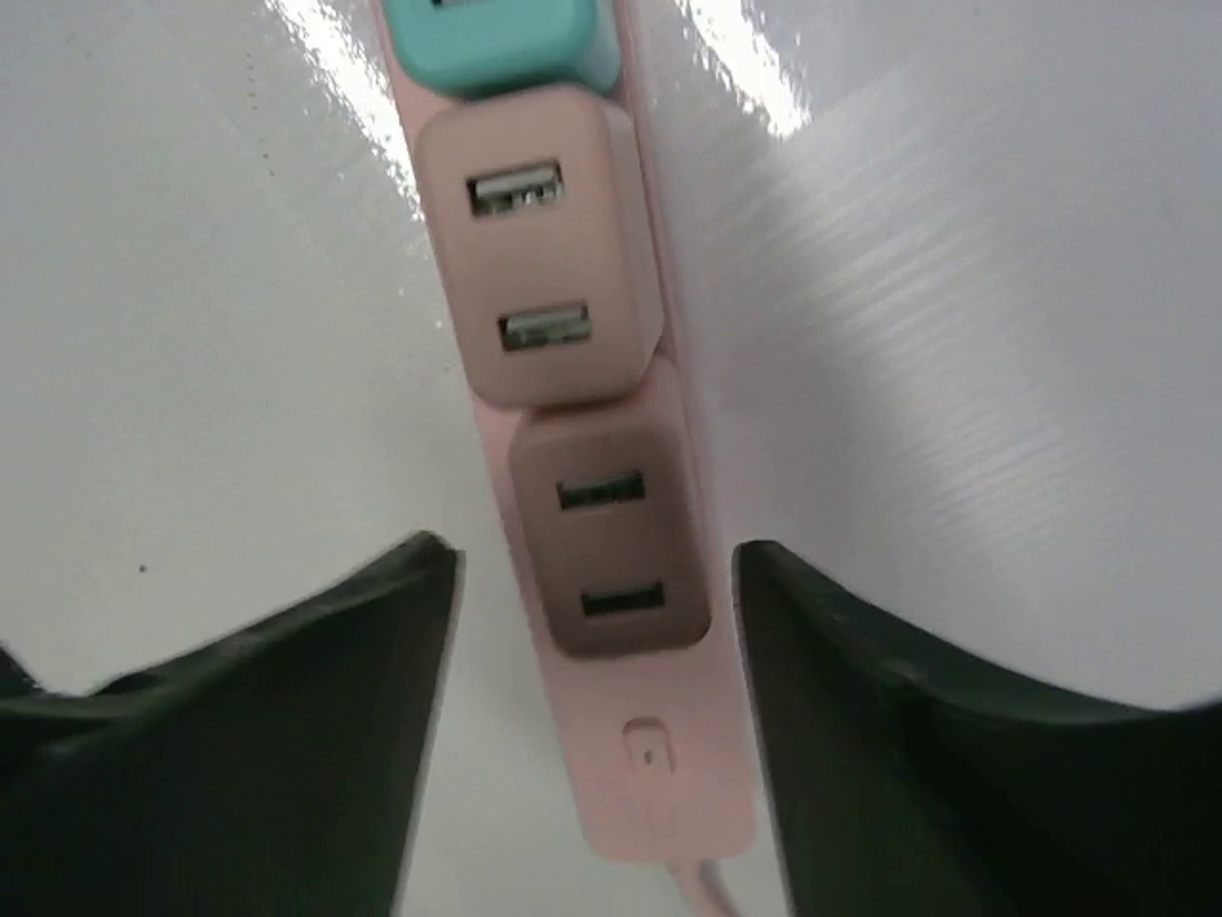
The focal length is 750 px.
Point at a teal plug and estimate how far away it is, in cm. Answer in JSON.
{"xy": [472, 48], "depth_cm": 9.0}
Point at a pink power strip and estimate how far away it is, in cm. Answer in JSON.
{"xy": [652, 725], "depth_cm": 18.0}
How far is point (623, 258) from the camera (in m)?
0.097
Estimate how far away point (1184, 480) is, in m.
0.172
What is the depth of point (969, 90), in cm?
14.8
